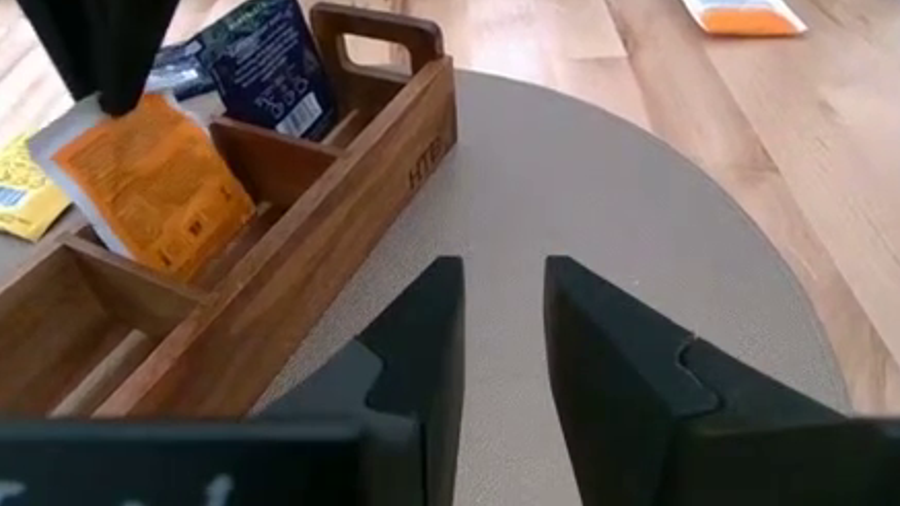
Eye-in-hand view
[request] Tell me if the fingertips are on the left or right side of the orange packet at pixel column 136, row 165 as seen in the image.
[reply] right
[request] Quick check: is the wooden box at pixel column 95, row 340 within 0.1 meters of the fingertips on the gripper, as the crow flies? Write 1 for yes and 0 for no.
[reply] 0
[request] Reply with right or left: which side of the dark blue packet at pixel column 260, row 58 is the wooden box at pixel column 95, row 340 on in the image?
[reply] left
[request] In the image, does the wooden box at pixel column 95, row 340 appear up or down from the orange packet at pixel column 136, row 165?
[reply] down
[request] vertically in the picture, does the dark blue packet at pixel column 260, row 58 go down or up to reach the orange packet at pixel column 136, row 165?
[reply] down
